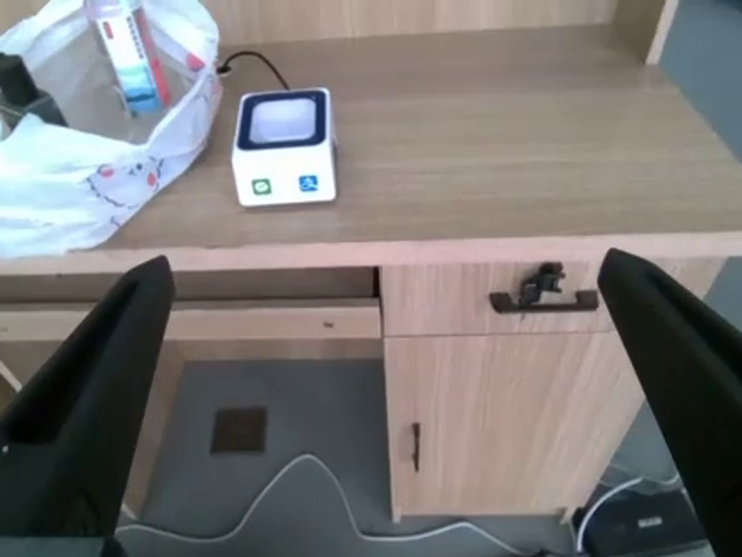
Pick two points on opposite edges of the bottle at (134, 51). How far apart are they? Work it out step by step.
Actual size ≈ 4.7 cm
Edge pixels: (110, 59), (153, 45)
Apparent size = sqrt((153 - 110)^2 + (59 - 45)^2) = 45 px
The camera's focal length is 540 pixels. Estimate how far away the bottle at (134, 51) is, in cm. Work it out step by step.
Depth = focal length * actual size / apparent size = 540 * 4.7 / 45 = 56.4 cm
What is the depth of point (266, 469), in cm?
116.8
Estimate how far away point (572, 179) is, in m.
0.528
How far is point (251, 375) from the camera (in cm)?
133.1
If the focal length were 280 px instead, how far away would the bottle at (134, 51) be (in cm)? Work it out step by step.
Depth = focal length * actual size / apparent size = 280 * 4.7 / 45 = 29.2 cm
